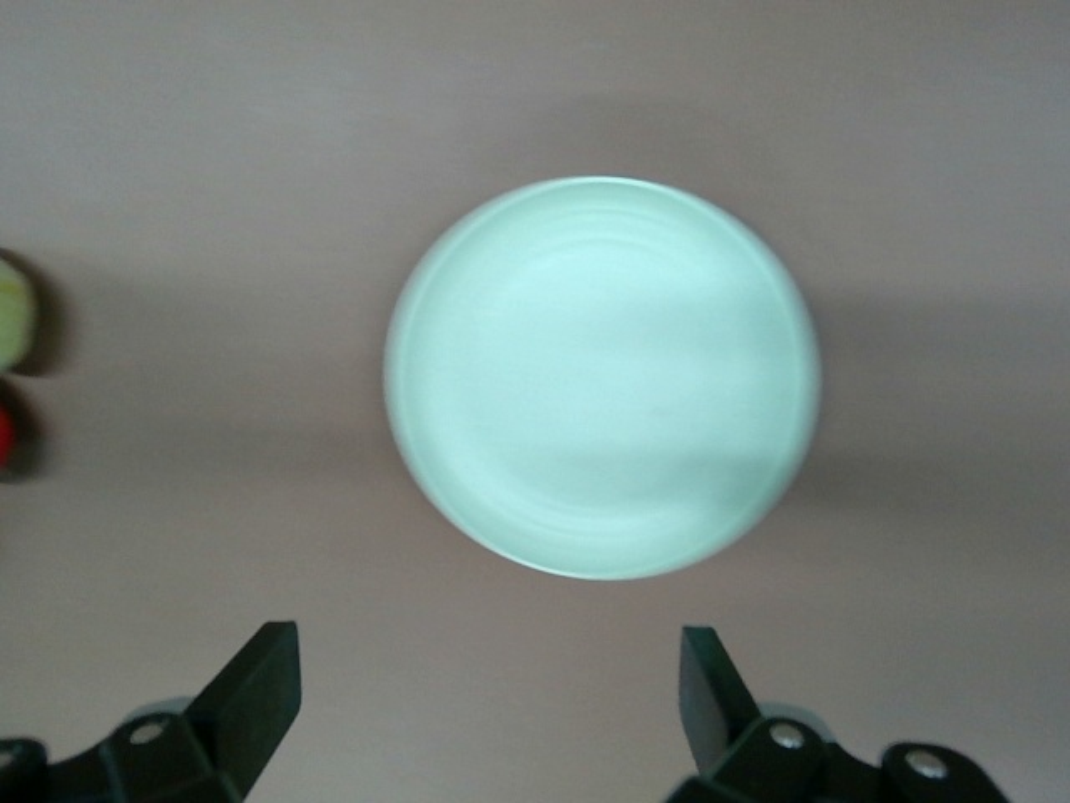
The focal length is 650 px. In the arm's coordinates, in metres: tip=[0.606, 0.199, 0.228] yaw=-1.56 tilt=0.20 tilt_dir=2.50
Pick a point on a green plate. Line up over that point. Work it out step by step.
Green plate: at (602, 377)
Spot straight below the gripper: (563, 403)
Gap right in the picture ~ 0.022 m
Gap up in the picture ~ 0.016 m
Picture right, in the arm's axes = (cos(yaw), sin(yaw)) = (cos(-1.56), sin(-1.56)) = (0.011, -1.000)
Picture up, in the arm's axes = (-sin(yaw), cos(yaw)) = (1.000, 0.011)
Move = gap right * picture right + gap up * picture up = 0.022 * (0.011, -1.000) + 0.016 * (1.000, 0.011) = (0.016, -0.022) m
Goal = tip + move = (0.606, 0.199) + (0.016, -0.022) = (0.622, 0.177) m
Length of the move = sqrt(0.016**2 + (-0.022)**2) = 0.027 m
Lined up already (within 0.02 m)? 0.027 >= 0.02, so no
